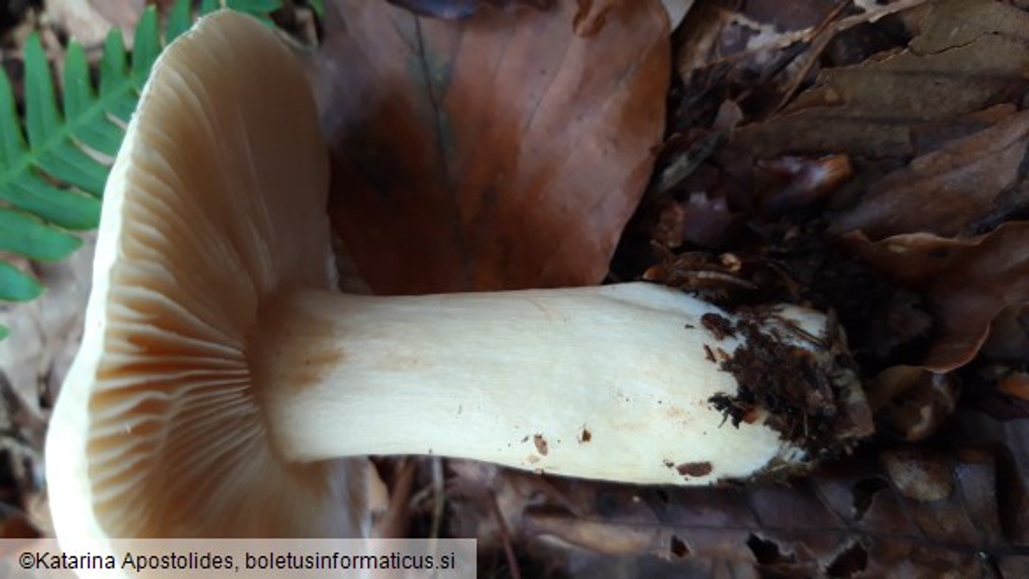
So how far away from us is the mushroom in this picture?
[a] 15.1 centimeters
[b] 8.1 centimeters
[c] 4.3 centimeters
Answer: a
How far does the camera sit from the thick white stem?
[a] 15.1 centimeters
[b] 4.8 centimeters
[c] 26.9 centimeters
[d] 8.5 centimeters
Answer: a
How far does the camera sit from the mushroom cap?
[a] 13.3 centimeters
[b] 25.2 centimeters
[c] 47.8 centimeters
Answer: a
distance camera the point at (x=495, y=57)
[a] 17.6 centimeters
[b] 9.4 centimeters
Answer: a
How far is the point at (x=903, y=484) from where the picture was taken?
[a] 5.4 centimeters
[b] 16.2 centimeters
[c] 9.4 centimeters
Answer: b
